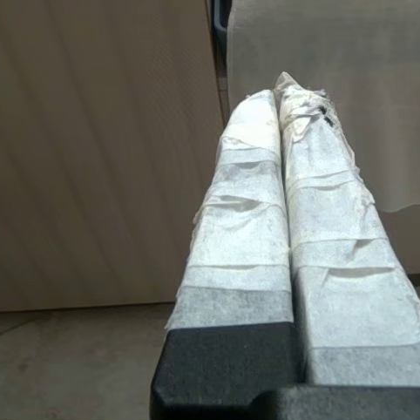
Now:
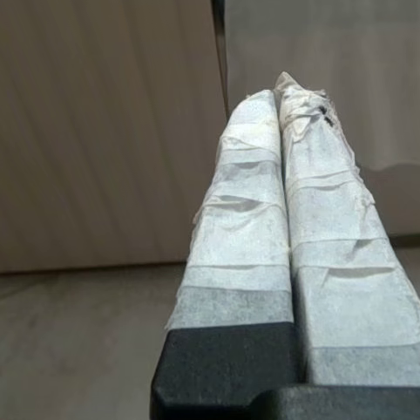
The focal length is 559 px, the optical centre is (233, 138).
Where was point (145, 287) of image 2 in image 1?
[143, 328]
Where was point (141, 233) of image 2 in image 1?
[137, 275]
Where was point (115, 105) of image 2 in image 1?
[107, 149]
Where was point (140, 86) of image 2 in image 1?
[134, 130]
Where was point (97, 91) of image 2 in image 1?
[86, 134]
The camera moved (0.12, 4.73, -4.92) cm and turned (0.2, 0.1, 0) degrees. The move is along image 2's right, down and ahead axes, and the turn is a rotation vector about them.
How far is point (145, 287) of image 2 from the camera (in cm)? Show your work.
Match in image 1: (143, 328)
Lens distortion: small
Corrected for the turn = (143, 328) rotated by (-0.2, -0.1, 0) degrees = (142, 330)
Disparity in y = 330 − 287 = 43 px
Pixels from centre = 330 − 138 = 192 px
Depth = (focal length × move down − pixels from centre × move ahead) ÷ disparity = (559 × 4.73 − 192 × (-4.92)) ÷ 43 = (2644.07 − (-944.64)) ÷ 43 = 3588.71 ÷ 43 = 83.5 cm
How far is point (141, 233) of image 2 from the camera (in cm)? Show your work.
Match in image 1: (137, 275)
Lens distortion: small
Corrected for the turn = (137, 275) rotated by (-0.2, -0.1, 0) degrees = (136, 277)
Disparity in y = 277 − 233 = 44 px
Pixels from centre = 277 − 138 = 139 px
Depth = (focal length × move down − pixels from centre × move ahead) ÷ disparity = (559 × 4.73 − 139 × (-4.92)) ÷ 44 = (2644.07 − (-683.88)) ÷ 44 = 3327.95 ÷ 44 = 75.6 cm
